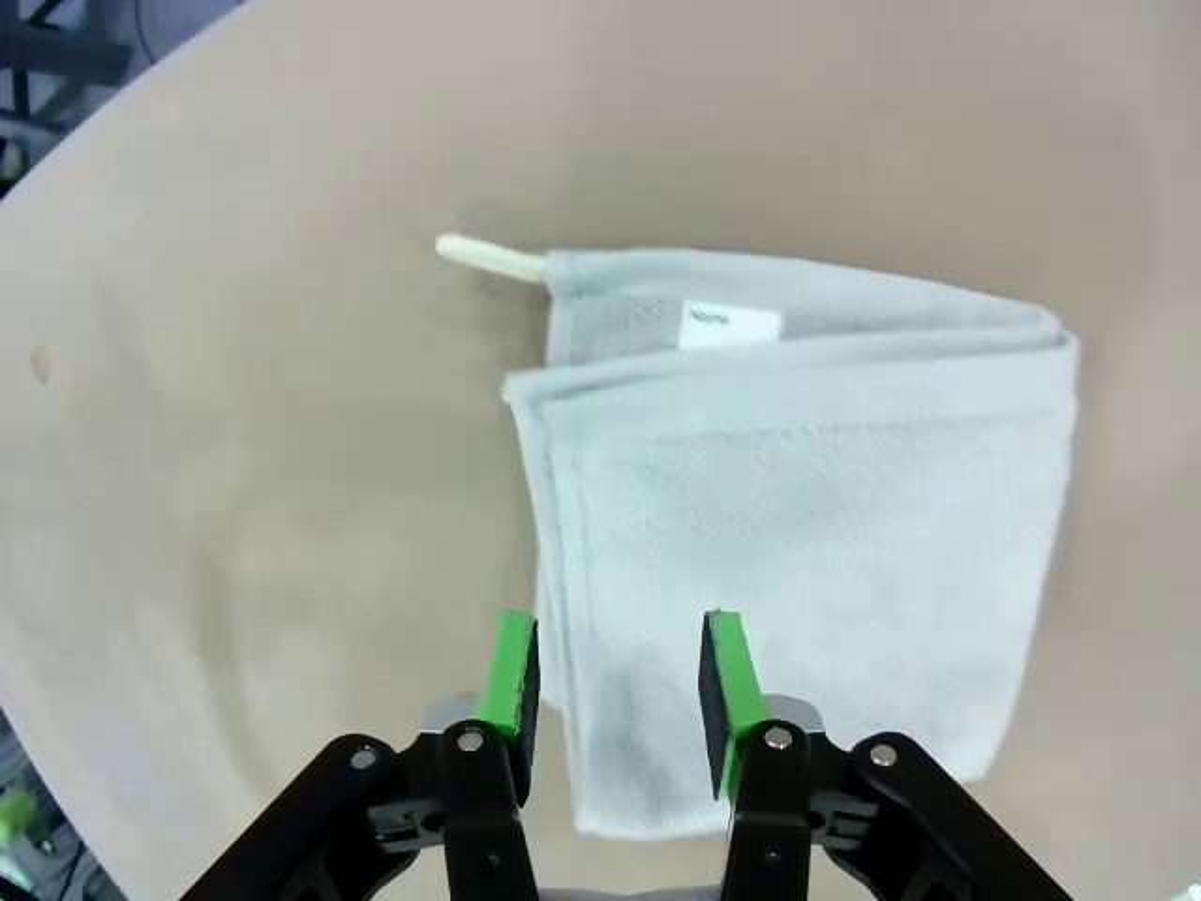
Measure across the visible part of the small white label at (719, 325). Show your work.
Physical size ~ 3.2 cm
Endpoints: (682, 325), (783, 325)
Apparent size = 783 - 682 = 101 px
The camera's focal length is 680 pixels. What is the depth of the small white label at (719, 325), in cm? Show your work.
Distance = focal length * physical size / apparent size = 680 * 3.2 / 101 = 21.5 cm
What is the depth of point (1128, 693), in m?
0.226
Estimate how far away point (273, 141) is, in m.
0.217
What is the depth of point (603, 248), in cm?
21.2
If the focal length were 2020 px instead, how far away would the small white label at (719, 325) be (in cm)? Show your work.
Distance = focal length * physical size / apparent size = 2020 * 3.2 / 101 = 64.0 cm
